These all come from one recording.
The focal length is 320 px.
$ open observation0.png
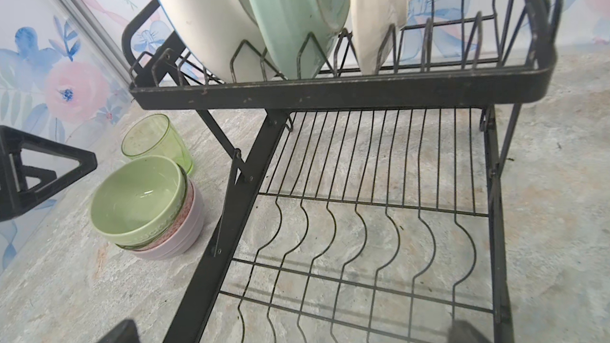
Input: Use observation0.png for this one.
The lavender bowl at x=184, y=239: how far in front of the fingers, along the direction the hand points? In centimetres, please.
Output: 25.6
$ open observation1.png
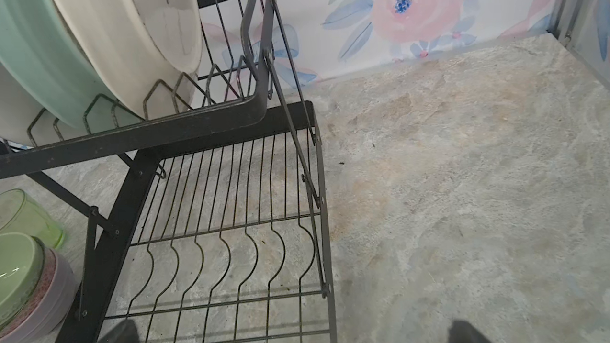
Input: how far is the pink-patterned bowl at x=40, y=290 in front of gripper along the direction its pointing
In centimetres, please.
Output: 20.9
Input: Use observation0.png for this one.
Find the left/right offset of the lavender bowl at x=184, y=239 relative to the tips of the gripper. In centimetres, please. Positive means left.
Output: 13.2
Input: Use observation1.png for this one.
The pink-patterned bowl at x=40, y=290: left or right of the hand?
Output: left
